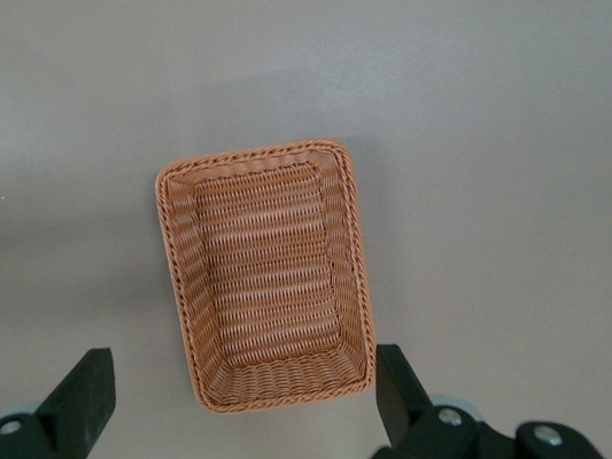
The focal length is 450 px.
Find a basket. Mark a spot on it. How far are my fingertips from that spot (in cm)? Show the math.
Where the fingertips would meet: at (245, 354), depth ≈ 16.4 cm
Basket: at (261, 222), depth ≈ 60.4 cm
Forward = object depth - fingertip depth = 60.4 - 16.4 = 44.0 cm
Right of the fingertips ≈ -0.8 cm
Down from the fingertips ≈ -1.9 cm
Straight-line distance = √(forward² + right² + down²) = √(44.0² + (-0.8)² + (-1.9)²) = 44.0 cm
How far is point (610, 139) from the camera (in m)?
0.59
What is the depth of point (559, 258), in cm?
61.0
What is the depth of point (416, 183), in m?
0.60
